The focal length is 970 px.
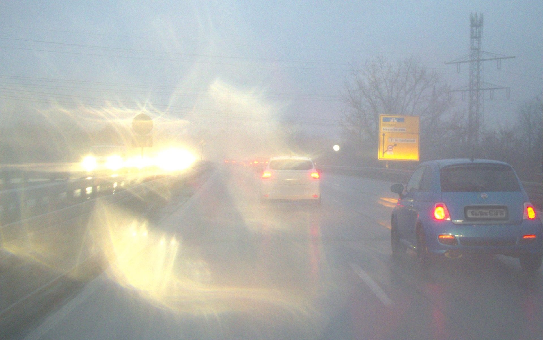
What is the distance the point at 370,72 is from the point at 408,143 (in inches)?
231

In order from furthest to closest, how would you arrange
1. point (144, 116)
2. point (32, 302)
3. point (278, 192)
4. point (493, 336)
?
point (144, 116)
point (278, 192)
point (493, 336)
point (32, 302)

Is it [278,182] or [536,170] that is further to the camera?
[278,182]

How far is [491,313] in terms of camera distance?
38.0 ft

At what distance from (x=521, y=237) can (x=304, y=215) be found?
14.7 metres

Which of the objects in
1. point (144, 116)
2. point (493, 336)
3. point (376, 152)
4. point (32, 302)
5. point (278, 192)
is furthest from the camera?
point (376, 152)

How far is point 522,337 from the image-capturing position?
37.7 feet

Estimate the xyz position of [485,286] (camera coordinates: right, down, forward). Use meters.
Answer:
(2.57, 1.42, 11.51)

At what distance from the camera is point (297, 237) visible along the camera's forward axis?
2611 centimetres

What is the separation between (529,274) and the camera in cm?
1165

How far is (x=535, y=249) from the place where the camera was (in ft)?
37.9

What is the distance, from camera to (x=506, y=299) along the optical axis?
11.6 metres

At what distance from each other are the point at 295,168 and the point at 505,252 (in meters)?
14.7

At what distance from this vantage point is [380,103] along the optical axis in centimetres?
7074

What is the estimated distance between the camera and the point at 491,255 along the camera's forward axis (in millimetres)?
11571

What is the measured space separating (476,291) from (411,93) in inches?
2357

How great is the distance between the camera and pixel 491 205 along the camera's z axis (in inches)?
459

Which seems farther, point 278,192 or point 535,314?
point 278,192

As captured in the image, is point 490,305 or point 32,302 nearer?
point 32,302

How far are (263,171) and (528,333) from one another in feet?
49.6

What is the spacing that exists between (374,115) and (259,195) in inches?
1789

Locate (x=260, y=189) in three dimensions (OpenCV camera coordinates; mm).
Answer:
(-257, 607, 25986)

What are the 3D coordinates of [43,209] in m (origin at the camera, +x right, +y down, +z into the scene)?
(-3.32, 0.63, 14.24)
